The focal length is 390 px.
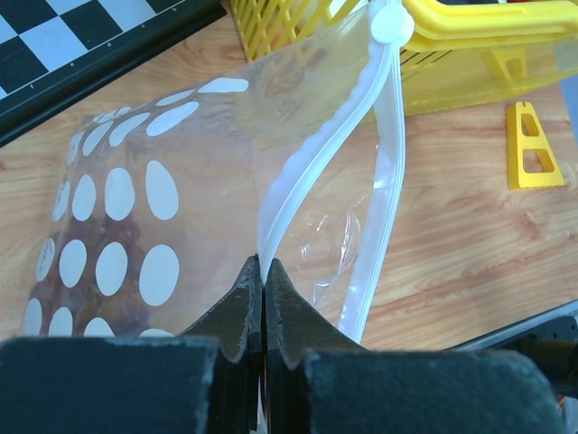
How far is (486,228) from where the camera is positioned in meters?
0.513

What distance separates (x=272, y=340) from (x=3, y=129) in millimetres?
323

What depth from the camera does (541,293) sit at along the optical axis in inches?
21.04

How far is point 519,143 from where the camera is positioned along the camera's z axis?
21.60 inches

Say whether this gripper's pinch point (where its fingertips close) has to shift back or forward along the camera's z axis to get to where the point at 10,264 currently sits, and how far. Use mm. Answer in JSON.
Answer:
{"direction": "forward", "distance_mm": 143}

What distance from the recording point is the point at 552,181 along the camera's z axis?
0.565m

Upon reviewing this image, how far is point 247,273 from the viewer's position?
0.123 m

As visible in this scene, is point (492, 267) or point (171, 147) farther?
point (492, 267)

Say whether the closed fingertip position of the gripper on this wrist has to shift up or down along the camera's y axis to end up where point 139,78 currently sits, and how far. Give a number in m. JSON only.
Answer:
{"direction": "up", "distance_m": 0.150}

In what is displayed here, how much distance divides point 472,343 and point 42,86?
51.3 cm

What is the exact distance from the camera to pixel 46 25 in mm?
300

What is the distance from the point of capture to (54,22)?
0.304 m

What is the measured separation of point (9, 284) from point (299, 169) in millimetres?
280

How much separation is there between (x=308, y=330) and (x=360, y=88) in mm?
103

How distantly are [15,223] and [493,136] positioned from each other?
0.573m

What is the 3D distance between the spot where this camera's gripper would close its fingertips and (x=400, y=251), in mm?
330

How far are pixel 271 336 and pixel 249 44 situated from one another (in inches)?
14.58

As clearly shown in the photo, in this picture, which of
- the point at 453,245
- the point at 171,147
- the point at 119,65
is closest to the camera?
the point at 171,147

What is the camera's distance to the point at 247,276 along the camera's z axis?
0.120 metres

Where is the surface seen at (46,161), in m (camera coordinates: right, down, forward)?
(-0.204, -0.047, 0.316)

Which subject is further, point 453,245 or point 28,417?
point 453,245

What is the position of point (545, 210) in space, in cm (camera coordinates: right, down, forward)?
(36.4, -0.9, 56.9)

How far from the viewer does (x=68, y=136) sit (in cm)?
32.6

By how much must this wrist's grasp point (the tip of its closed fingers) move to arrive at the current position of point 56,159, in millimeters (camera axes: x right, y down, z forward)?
(-188, -68, 171)

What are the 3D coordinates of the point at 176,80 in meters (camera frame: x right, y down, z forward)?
(-0.110, -0.134, 0.376)

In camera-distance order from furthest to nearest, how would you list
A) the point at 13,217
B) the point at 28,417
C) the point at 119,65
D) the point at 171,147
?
the point at 119,65
the point at 13,217
the point at 171,147
the point at 28,417
